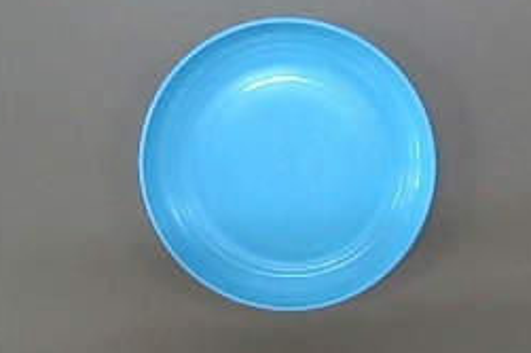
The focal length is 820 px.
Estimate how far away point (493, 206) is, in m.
0.574
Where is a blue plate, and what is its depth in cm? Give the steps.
Position in the image: (286, 163)
Edges: (140, 164), (434, 164)
Span in pixels = 434 − 140 = 294 px
Actual span ≈ 19.7 cm
Depth = focal length × actual span ÷ span in pixels = 820 × 19.7 ÷ 294 = 54.9 cm
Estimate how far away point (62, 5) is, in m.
0.558
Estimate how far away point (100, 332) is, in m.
0.590
